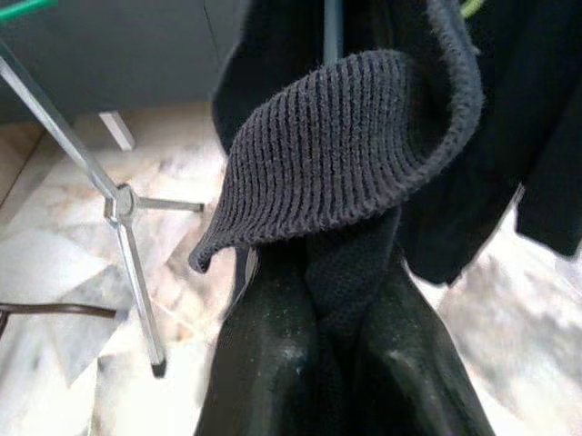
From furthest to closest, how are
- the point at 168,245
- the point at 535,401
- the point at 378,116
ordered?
the point at 168,245, the point at 535,401, the point at 378,116

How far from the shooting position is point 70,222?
103.0cm

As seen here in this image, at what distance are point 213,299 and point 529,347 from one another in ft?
2.20

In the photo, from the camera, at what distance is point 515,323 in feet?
2.47

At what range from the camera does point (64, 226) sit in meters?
1.02

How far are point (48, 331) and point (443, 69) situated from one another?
102.5 centimetres

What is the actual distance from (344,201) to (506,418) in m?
0.80

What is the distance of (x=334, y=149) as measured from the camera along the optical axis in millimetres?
62

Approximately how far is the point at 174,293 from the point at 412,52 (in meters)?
0.88

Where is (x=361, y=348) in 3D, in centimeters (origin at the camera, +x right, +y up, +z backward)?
(1.0, -2.0, -5.7)

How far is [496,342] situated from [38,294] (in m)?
1.05

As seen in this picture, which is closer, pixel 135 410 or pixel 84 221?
pixel 135 410

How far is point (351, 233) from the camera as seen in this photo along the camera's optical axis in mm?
61

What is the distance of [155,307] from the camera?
0.85 m

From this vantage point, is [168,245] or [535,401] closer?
[535,401]

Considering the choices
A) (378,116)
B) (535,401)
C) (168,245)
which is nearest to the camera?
(378,116)

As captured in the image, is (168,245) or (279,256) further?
(168,245)

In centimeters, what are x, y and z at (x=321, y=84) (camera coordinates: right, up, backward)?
(0.5, 2.2, -6.2)

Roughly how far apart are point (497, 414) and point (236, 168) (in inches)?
31.27

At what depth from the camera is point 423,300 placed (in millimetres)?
62

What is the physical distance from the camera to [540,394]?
2.218 feet

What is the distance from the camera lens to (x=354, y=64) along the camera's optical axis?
6.0cm

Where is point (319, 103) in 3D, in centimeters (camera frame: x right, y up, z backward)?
(0.4, 1.9, -6.2)
